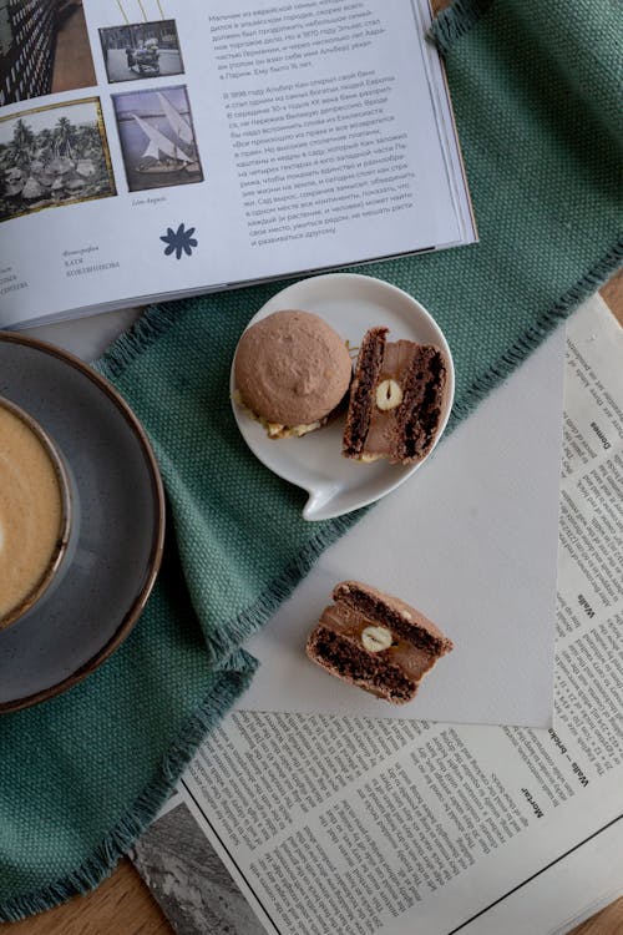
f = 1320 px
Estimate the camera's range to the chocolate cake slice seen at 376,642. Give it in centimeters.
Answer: roughly 60.1 cm
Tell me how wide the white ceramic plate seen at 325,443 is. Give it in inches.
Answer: roughly 3.9 in
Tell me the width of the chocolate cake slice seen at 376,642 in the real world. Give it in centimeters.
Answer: roughly 5.5 cm
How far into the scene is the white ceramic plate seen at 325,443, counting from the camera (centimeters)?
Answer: roughly 60.2 cm
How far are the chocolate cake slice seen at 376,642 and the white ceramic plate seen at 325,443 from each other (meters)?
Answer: roughly 0.094 m
